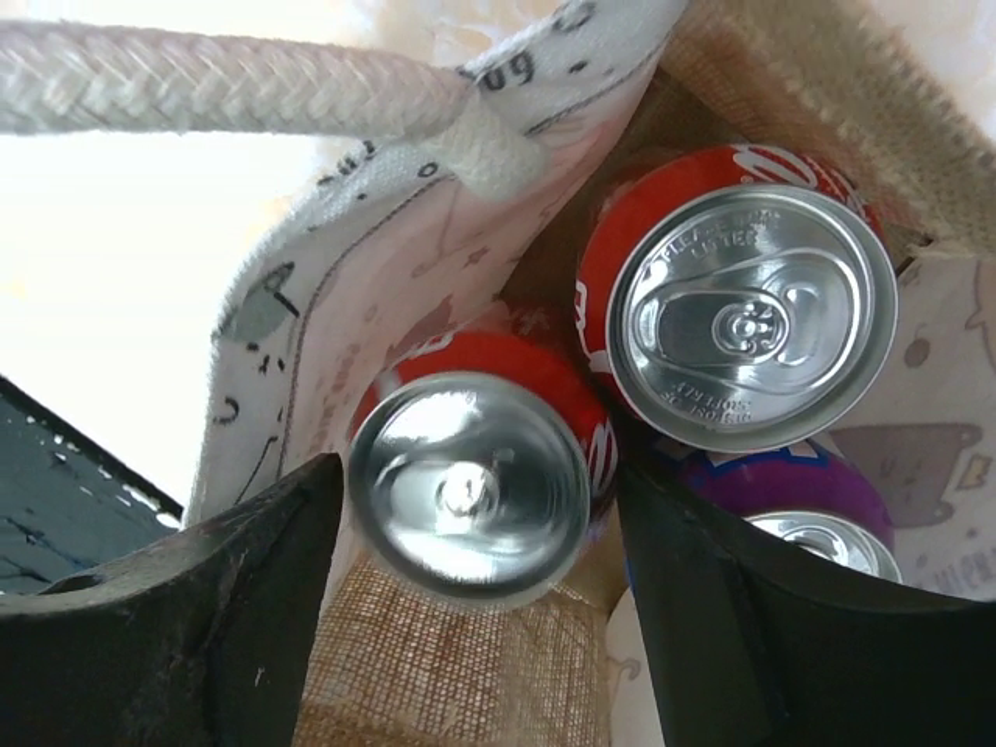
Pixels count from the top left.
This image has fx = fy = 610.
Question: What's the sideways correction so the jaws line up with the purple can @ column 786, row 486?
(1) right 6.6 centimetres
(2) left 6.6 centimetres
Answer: 1

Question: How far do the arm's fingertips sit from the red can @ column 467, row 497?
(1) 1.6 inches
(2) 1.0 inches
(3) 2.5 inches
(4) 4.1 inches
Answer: 2

